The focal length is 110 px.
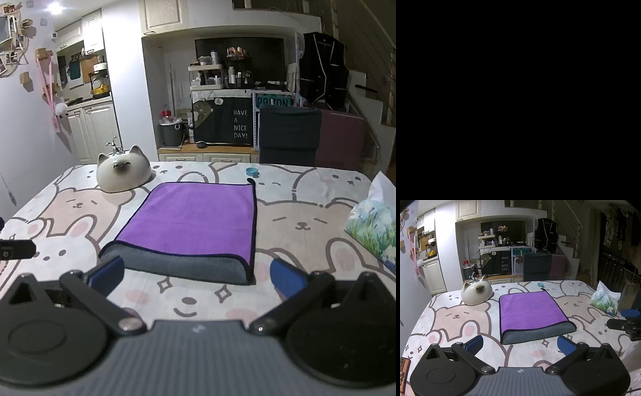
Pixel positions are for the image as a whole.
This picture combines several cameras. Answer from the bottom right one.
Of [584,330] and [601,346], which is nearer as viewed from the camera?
[601,346]

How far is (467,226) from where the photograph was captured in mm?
1729

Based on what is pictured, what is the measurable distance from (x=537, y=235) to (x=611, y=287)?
2.270 m

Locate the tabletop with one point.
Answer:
(445, 317)

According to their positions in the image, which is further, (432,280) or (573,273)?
(573,273)

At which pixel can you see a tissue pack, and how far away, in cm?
(605, 301), 49.2 cm

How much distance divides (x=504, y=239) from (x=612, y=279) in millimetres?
2772

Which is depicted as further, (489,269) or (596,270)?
(596,270)

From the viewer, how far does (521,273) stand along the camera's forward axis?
2.270 meters

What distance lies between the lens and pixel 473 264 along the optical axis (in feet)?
6.718

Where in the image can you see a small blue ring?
[540, 284]

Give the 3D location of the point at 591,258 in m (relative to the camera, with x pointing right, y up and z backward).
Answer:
(1.968, 1.451, -2.424)

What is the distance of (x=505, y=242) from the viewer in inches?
74.24

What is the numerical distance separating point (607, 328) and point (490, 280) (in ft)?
7.070

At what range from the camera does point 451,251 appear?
1.619m

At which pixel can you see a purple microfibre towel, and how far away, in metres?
(529, 311), 0.516 metres

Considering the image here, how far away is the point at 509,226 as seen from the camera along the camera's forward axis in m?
1.906

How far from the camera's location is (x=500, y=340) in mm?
378

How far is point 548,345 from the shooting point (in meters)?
0.374

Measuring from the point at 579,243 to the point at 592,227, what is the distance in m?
0.787

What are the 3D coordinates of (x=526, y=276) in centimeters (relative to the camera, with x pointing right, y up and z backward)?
(7.9, 43.1, -139.1)
